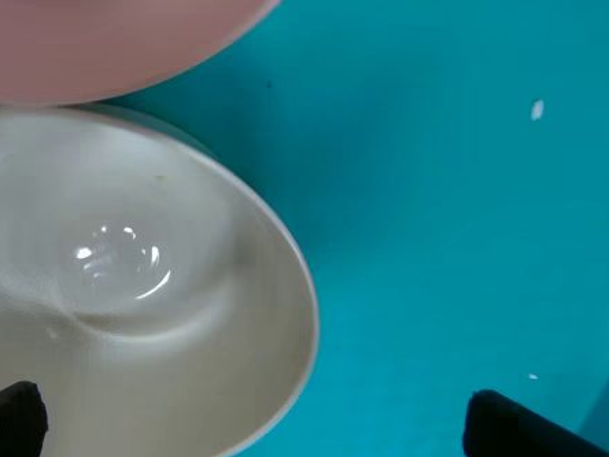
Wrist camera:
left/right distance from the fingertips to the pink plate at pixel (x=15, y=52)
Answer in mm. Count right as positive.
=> -40
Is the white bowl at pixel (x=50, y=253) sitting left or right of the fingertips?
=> left
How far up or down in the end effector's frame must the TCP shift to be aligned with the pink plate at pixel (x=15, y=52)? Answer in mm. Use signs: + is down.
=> -69
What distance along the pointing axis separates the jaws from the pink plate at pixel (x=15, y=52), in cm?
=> 1.2
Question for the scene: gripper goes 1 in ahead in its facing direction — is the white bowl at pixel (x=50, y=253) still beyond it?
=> yep
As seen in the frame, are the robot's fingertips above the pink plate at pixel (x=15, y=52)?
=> nope
